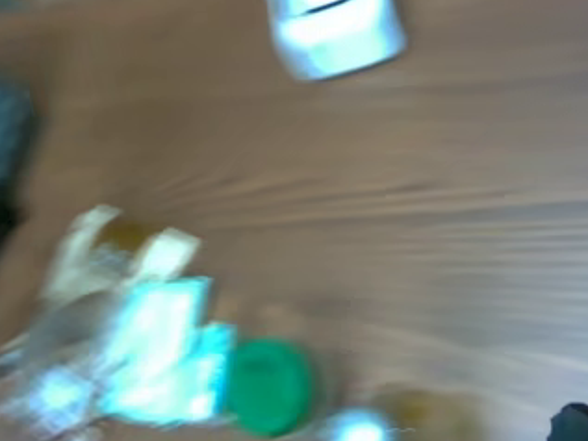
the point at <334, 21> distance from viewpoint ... 0.517m.
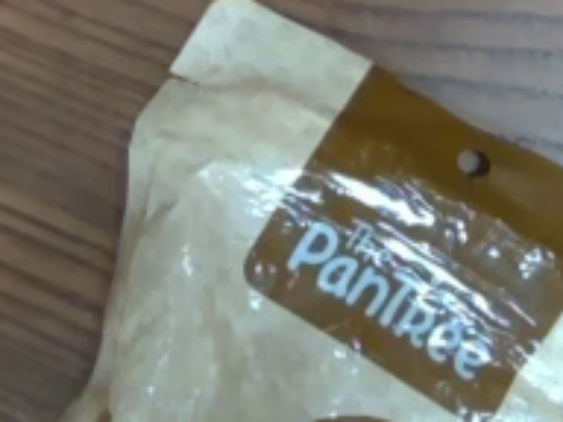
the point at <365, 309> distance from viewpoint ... 0.227m.
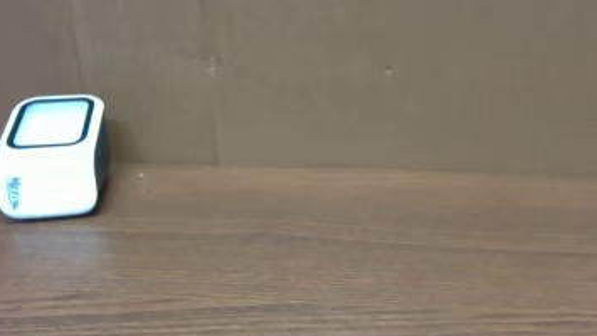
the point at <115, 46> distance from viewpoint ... 0.616m.
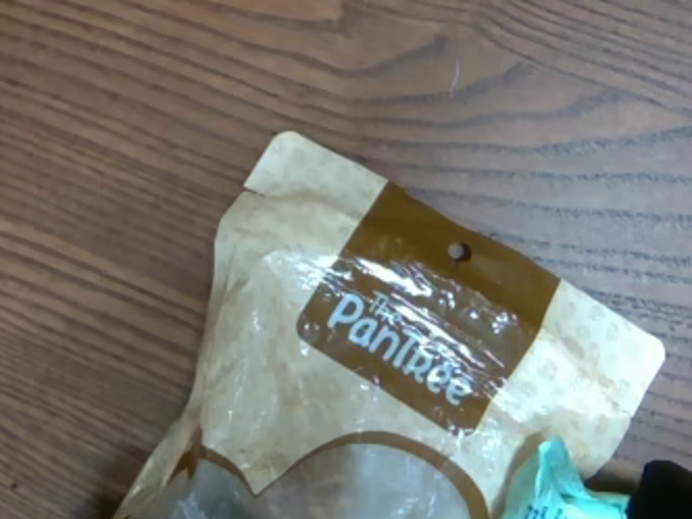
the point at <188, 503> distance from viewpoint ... 0.207m.
